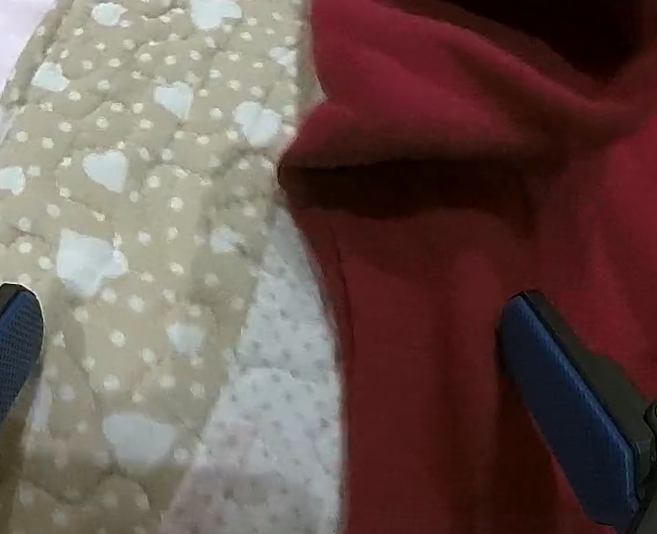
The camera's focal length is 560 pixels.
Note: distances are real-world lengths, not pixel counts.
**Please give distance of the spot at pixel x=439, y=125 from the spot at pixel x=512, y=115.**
About 1.7 centimetres

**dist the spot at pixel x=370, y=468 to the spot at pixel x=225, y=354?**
About 4.3 centimetres

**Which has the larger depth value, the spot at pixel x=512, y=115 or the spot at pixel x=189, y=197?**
The spot at pixel x=189, y=197

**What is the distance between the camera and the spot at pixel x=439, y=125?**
About 12.1 centimetres

